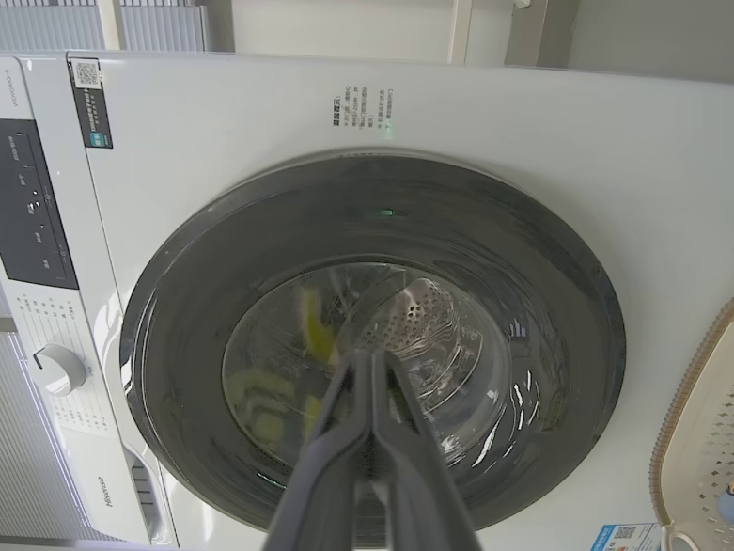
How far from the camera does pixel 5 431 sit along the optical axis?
6.193 ft

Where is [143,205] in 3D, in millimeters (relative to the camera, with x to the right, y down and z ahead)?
(-181, -57, 376)

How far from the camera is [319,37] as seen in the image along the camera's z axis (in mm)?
1183

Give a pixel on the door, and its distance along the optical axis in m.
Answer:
(367, 203), 0.335 m

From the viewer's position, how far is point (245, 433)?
0.492 metres

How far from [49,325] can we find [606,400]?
52.5 centimetres

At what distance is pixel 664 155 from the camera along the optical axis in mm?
374

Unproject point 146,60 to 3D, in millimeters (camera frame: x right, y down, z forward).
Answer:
(-157, -153, 329)

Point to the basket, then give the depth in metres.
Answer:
(733, 391), 0.444 metres

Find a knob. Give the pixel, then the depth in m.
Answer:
[59, 369], 0.435 m

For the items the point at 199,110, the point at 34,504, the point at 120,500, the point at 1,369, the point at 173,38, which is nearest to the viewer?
the point at 199,110

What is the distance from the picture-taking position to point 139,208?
37.6 cm

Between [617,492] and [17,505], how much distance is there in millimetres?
2564

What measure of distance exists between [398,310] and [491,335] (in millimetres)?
94

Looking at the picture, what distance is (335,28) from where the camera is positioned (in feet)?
3.841

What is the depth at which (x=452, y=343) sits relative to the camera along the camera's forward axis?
19.08 inches

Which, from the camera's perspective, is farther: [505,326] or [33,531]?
[33,531]

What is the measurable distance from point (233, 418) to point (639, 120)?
0.452m

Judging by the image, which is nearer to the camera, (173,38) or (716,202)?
(716,202)

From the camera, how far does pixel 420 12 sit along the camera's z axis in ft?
3.764
